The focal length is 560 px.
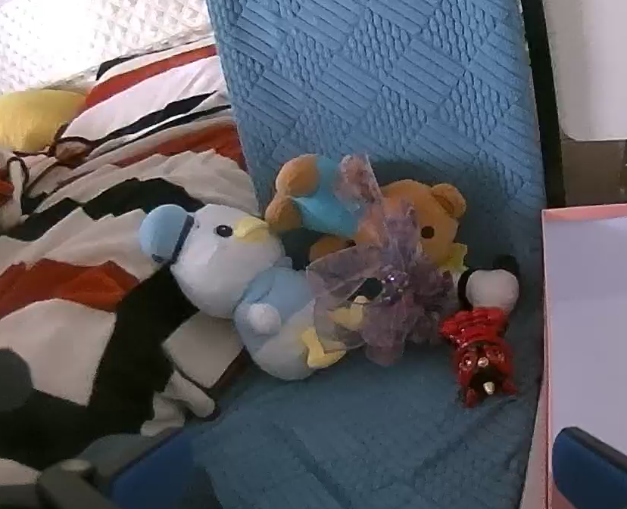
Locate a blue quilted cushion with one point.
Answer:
(364, 458)

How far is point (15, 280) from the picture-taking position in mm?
640

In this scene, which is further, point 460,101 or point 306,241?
point 306,241

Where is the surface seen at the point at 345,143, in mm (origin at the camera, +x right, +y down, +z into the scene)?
(35, -125, 628)

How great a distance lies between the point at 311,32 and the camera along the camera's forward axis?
584mm

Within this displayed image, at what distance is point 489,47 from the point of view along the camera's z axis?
499 millimetres

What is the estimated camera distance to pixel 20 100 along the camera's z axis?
145.0 centimetres

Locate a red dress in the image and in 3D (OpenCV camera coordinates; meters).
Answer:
[478, 337], at (0.153, 0.077, 0.507)

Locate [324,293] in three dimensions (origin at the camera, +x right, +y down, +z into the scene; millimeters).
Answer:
(11, 39, 559)

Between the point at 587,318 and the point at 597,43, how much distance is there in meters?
0.292

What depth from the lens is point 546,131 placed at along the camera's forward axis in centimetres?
53.8

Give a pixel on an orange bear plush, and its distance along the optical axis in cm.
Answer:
[425,216], 57.1 cm

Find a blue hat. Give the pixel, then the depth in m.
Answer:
[165, 233], 0.586 m

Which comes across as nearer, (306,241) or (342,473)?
(342,473)

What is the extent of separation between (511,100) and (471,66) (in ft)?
0.170

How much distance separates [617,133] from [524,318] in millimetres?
223

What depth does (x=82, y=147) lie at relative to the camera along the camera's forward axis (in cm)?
108.8

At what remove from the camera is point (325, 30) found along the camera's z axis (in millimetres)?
576

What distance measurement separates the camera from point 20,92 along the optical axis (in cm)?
150.3

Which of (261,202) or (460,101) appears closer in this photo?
(460,101)

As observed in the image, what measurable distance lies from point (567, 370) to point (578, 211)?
0.536ft
